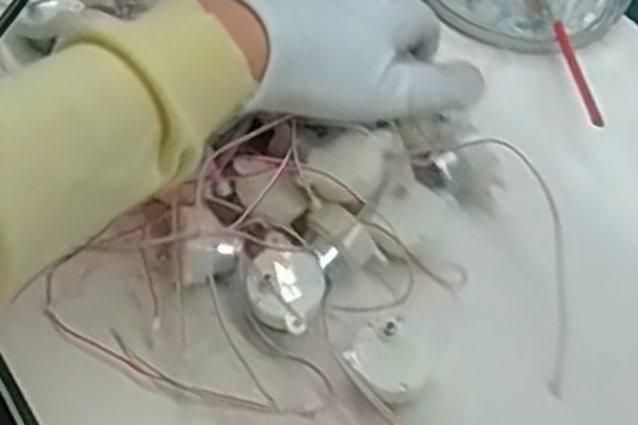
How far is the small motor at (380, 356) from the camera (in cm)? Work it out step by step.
Opposite edges: (360, 328), (422, 390)
Actual size: about 3.5 cm
Size in the image = sqrt((422 - 360)^2 + (390 - 328)^2) = 88 px
Focal length: about 900 px
Distance from the camera = focal length * actual size / size in the image = 900 * 3.5 / 88 = 35.8 cm
